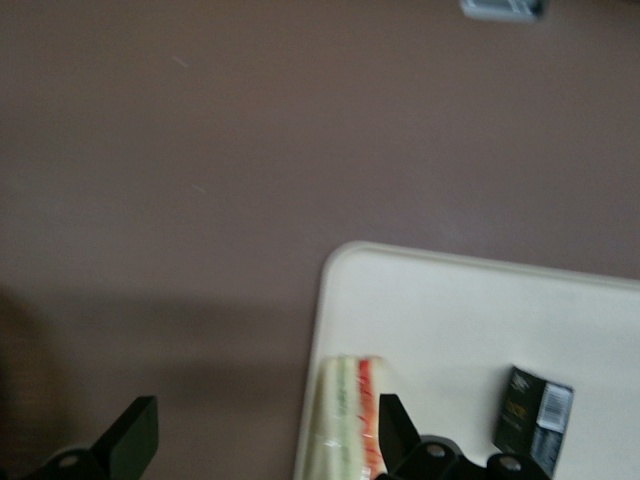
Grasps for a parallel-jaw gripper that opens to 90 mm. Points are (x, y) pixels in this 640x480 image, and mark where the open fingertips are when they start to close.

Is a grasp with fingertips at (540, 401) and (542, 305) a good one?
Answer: No

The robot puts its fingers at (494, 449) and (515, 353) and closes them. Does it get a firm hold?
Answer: No

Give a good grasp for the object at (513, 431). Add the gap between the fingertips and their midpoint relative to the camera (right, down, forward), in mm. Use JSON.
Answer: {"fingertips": [[522, 361], [530, 453]], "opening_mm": 75, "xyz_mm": [172, 137, 325]}

